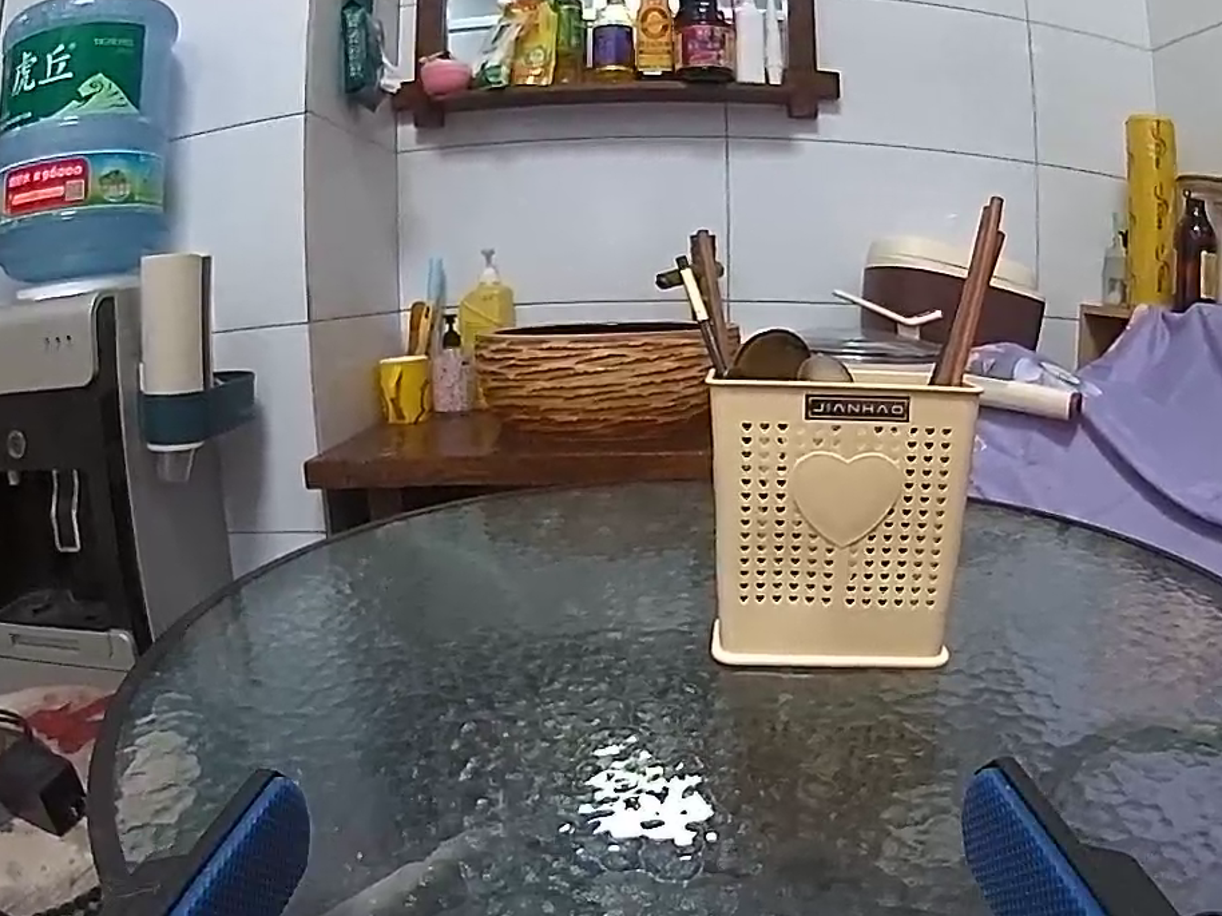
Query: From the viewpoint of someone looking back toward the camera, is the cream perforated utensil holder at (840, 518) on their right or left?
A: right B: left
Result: B
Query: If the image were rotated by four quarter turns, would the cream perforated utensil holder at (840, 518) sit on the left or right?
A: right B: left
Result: A
